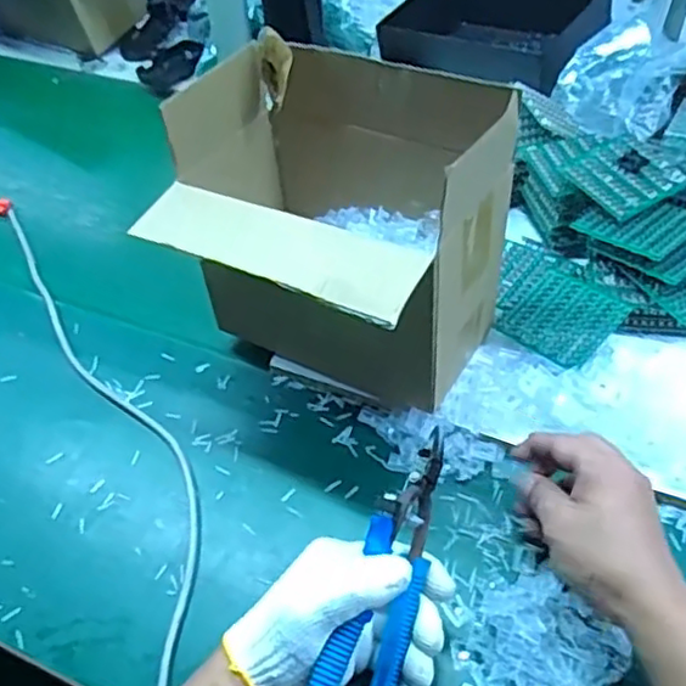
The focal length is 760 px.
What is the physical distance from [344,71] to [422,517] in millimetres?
359

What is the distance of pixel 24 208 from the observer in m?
0.90

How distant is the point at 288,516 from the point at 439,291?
214 millimetres

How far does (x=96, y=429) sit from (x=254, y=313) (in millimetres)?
174

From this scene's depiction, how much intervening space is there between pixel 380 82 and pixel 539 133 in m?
0.23

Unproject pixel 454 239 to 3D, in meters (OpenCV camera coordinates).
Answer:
(0.078, -0.072, 0.531)

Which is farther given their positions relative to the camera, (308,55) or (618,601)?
(308,55)

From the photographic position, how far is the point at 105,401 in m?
0.69

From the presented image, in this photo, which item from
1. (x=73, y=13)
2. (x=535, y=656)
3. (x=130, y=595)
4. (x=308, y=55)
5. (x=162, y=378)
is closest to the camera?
(x=535, y=656)

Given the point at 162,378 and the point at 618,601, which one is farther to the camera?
the point at 162,378

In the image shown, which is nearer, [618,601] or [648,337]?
[618,601]

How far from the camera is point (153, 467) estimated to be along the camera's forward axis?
63.9 centimetres

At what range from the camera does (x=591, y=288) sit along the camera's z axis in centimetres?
67.0

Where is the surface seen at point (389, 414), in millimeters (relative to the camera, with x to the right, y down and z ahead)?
(40, 61, 647)

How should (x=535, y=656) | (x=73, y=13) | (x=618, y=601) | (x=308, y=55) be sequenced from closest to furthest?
1. (x=618, y=601)
2. (x=535, y=656)
3. (x=308, y=55)
4. (x=73, y=13)

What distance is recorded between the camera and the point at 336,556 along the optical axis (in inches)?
18.76

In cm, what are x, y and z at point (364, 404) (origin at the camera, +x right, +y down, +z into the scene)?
(1.9, 5.4, 66.2)

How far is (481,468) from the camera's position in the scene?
23.76 inches

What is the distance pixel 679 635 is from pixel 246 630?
25.2cm

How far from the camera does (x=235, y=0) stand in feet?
3.15

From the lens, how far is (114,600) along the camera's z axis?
55.6 centimetres

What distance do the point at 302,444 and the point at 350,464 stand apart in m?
0.05

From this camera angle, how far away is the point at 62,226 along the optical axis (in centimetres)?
88.1
